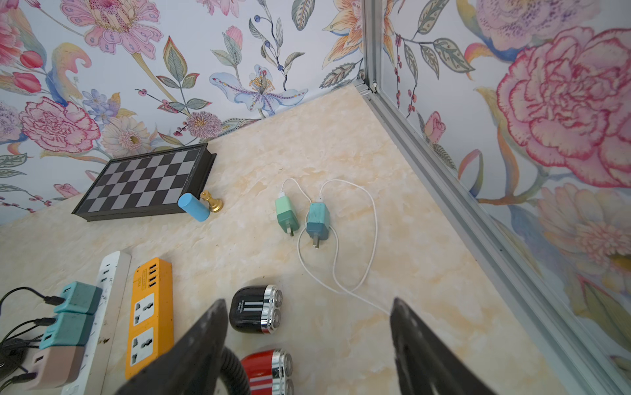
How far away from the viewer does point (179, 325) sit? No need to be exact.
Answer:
Point (179, 325) sits 35 centimetres from the camera.
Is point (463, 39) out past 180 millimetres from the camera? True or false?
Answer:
true
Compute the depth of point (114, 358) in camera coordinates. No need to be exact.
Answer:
In camera coordinates, point (114, 358) has a depth of 34 centimetres.
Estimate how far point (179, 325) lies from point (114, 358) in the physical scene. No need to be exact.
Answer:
Measured point to point, point (114, 358) and point (179, 325) are 11 centimetres apart.
